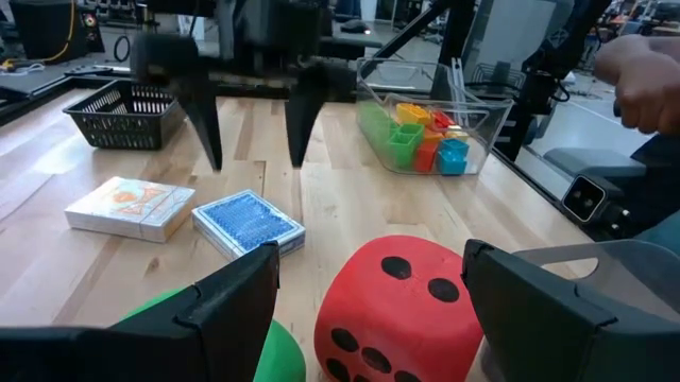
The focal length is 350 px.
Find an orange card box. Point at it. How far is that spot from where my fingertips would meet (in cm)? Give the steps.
Where the fingertips would meet: pixel (375, 254), depth ≈ 11.0 cm
Orange card box: pixel (131, 207), depth ≈ 31.7 cm
Forward = object depth − fingertip depth = 31.7 − 11.0 = 20.7 cm
Right of the fingertips ≈ -20.7 cm
Down from the fingertips ≈ -0.7 cm
Straight-line distance = √(forward² + right² + down²) = √(20.7² + (-20.7)² + (-0.7)²) = 29.3 cm
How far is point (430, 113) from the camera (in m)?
0.458
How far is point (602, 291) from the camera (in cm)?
25.4
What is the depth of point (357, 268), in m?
0.190
